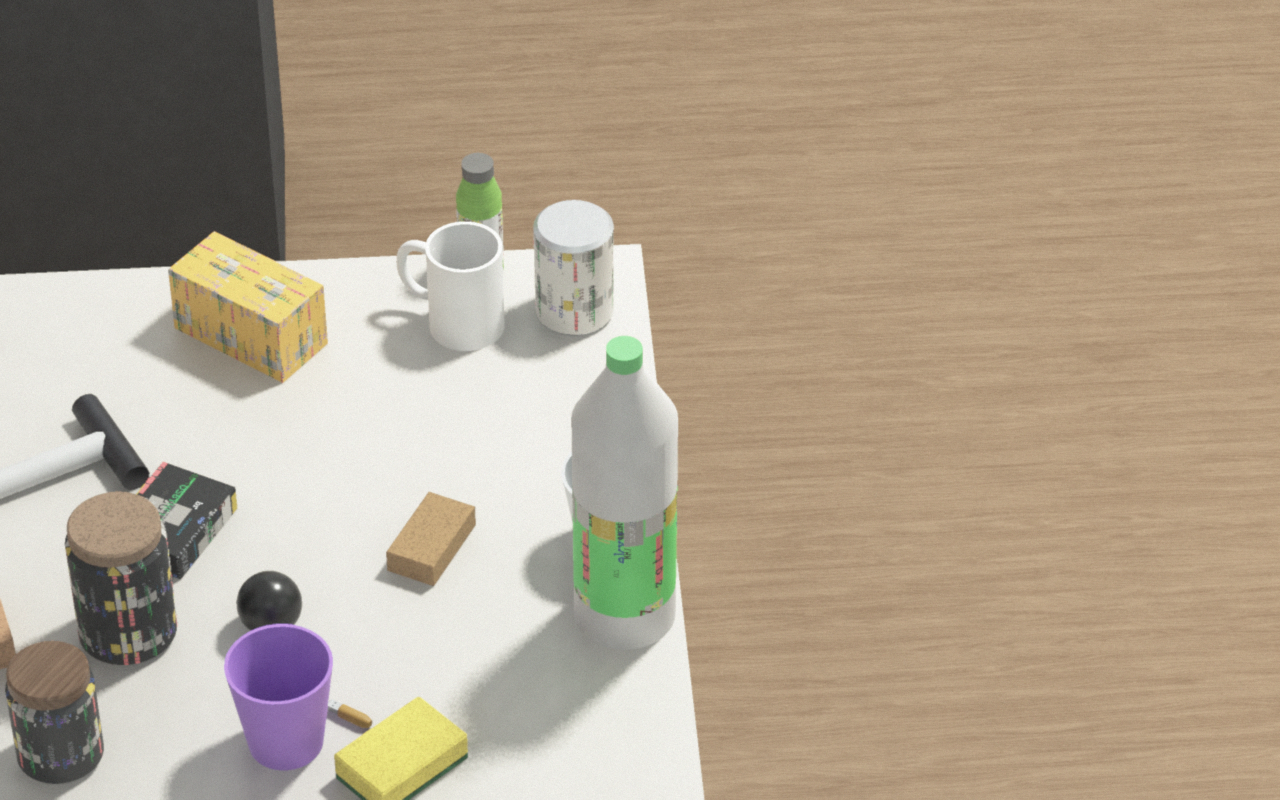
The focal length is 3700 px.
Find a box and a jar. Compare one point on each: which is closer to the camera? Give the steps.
Box: pixel (248, 306), depth ≈ 338.2 cm
Jar: pixel (54, 712), depth ≈ 300.0 cm
Depths: 300.0 < 338.2
Closer: jar
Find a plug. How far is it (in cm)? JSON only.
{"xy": [350, 714], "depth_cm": 310.4}
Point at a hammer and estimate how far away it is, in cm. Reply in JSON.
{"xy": [80, 453], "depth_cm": 331.7}
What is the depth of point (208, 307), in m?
3.416
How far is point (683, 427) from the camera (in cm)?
470.9
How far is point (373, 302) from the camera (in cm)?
349.7
